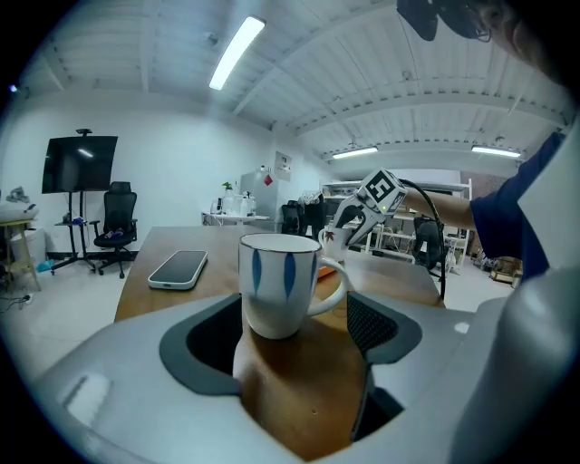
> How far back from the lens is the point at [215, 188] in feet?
7.3 ft
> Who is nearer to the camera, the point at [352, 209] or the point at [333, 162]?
the point at [352, 209]
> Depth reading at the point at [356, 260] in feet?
1.3 ft
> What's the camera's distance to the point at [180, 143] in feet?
5.5 ft
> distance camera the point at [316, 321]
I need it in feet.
0.5 ft
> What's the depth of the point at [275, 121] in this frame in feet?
8.9 ft
